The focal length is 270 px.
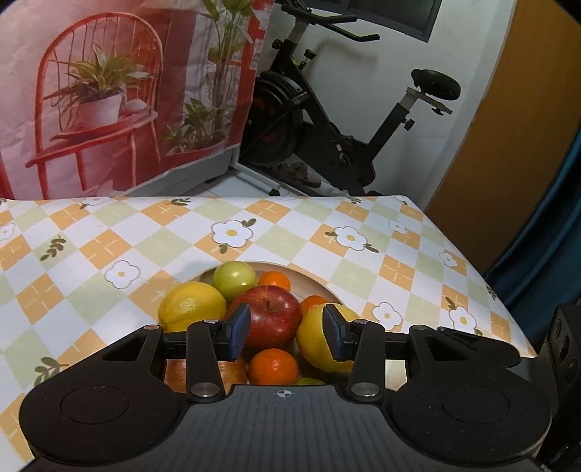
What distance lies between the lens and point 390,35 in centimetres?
94.8

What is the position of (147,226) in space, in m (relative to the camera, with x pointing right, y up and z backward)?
(-0.186, 0.025, -0.337)

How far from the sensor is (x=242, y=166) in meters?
1.336

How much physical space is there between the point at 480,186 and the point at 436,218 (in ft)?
0.613

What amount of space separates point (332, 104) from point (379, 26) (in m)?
0.522

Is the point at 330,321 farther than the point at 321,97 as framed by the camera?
No

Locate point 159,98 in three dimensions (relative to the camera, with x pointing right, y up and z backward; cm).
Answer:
(-40.6, 47.4, -71.9)

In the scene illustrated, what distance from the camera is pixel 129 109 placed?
64.1cm

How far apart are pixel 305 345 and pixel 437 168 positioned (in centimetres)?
134.9

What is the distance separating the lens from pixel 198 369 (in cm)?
7.0

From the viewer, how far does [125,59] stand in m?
0.519

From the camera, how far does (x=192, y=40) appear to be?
0.668m

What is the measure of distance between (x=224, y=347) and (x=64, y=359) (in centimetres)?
21.7

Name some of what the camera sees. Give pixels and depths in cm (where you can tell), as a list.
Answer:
- exercise bike (327,120)
- red apple (271,316): 21.1 cm
- flowered tablecloth (363,254): 39.3 cm
- lemon (316,345): 19.5 cm

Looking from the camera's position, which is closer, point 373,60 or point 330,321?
point 330,321

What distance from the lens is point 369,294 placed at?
337 mm

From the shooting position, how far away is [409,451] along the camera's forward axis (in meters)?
0.037

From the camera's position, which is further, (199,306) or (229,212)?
(229,212)
